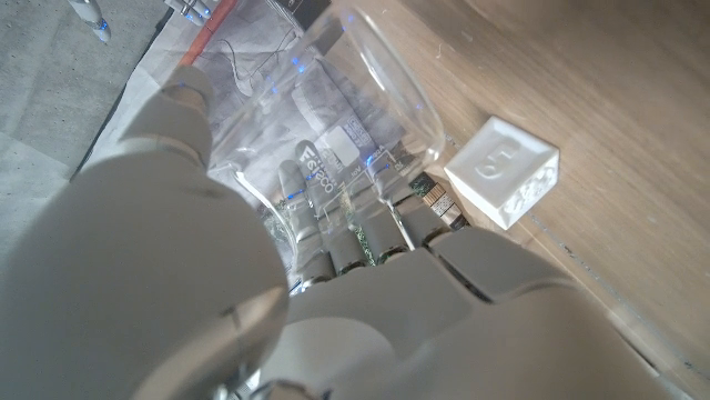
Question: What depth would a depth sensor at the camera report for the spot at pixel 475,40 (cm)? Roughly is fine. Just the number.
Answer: 14

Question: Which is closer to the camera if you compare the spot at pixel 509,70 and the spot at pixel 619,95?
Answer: spot at pixel 619,95

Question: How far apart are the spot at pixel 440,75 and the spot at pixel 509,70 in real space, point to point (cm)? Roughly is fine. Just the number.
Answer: 8

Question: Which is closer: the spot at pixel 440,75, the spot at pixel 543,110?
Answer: spot at pixel 543,110

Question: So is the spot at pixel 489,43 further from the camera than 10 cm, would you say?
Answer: Yes.

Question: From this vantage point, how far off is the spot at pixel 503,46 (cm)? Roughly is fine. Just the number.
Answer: 13

